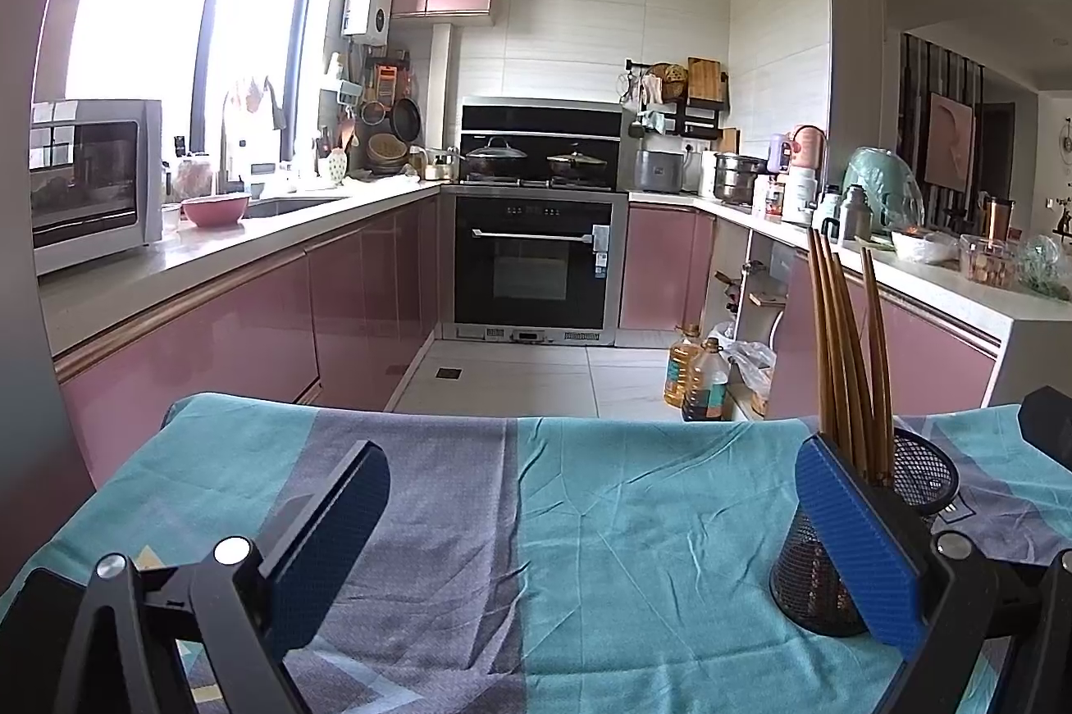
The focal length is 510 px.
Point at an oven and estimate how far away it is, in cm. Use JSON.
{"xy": [530, 262], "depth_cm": 243.9}
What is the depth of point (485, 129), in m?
2.64
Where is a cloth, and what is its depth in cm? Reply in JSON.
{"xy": [557, 640], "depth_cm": 21.4}
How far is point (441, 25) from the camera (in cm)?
248.8
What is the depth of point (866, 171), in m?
1.55
